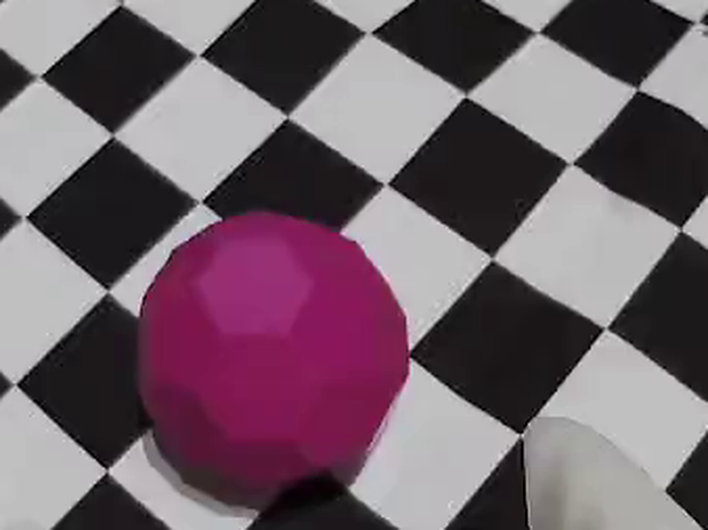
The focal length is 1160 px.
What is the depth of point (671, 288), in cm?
16.4
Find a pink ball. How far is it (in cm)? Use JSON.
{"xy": [271, 323], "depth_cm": 12.5}
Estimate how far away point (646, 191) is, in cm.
17.2
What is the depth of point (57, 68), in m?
0.183
